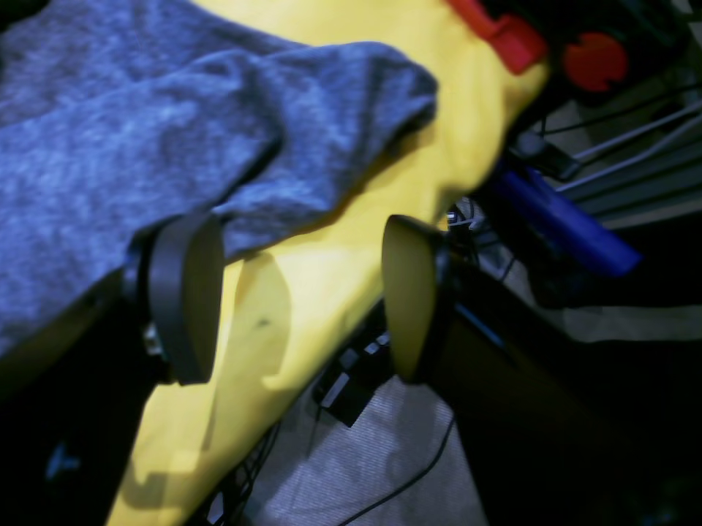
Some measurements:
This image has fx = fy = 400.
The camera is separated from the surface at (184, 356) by 8.3 cm.
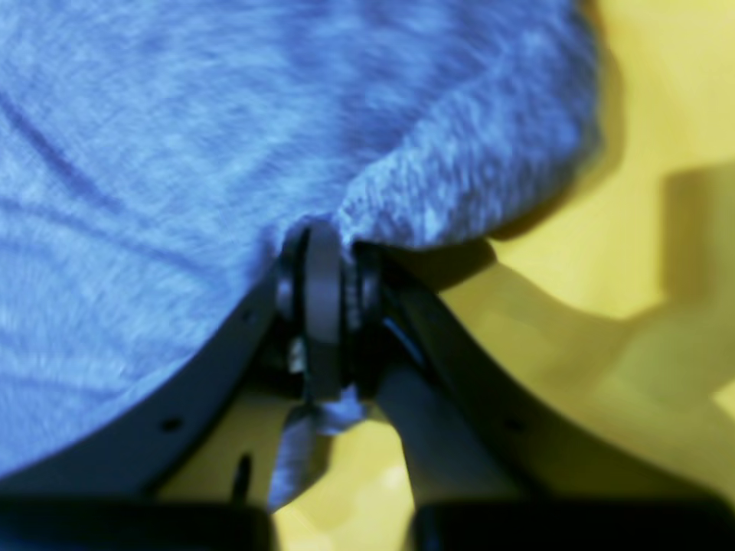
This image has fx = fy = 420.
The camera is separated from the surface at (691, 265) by 10.8 cm.
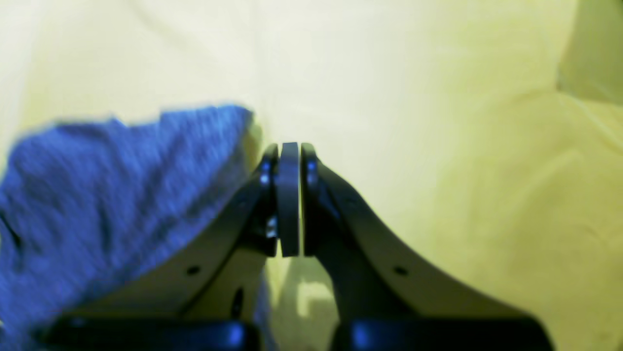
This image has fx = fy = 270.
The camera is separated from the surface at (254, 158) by 20.2 cm.
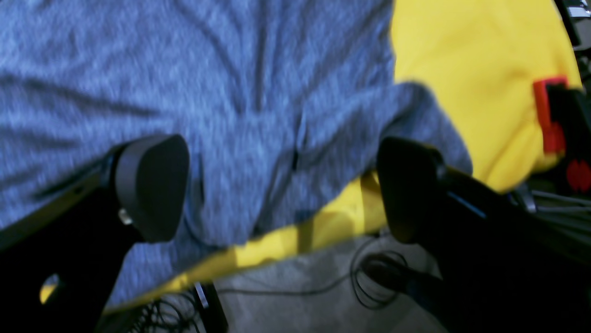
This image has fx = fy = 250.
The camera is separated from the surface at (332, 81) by 16.3 cm.
